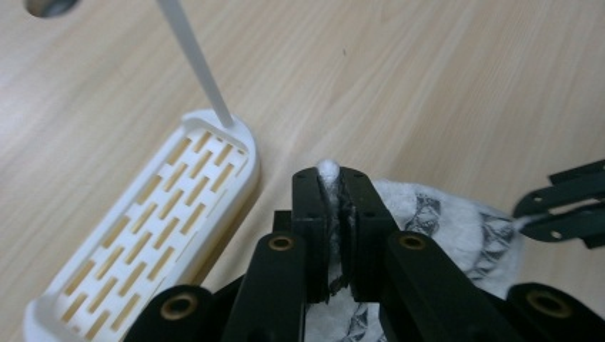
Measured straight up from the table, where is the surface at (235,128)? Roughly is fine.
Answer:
3 cm
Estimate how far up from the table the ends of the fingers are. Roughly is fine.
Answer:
10 cm
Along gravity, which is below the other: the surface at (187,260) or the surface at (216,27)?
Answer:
The surface at (216,27)
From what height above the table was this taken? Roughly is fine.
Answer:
21 cm
